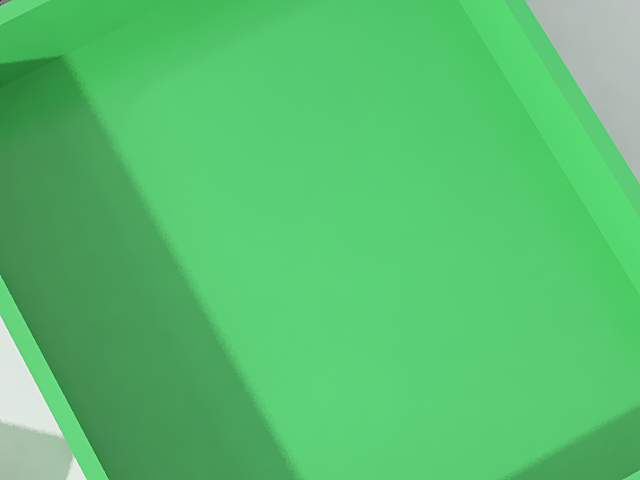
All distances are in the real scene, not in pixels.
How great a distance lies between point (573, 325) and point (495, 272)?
0.03 meters

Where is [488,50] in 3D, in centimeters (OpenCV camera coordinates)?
(5.9, -6.6, 75.2)

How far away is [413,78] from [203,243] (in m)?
0.09

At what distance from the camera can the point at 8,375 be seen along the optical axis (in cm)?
72.1

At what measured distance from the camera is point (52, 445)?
71.4 centimetres

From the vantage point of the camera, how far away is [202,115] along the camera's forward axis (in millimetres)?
744

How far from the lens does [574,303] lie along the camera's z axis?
28.57 inches

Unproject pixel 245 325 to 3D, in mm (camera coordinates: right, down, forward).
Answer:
(-25, 29, 723)

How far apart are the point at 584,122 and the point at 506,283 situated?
6.7cm

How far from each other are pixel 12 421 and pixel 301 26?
0.558 ft

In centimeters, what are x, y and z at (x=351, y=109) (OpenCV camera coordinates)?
(1.1, -4.5, 74.5)

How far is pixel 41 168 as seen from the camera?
0.74 meters

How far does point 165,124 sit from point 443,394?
134 mm

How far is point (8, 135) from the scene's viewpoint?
742 mm

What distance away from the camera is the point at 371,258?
730 millimetres

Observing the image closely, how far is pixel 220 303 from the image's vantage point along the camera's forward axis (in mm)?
725

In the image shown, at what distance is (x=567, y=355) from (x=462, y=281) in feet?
0.14

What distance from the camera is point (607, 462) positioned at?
0.71 metres
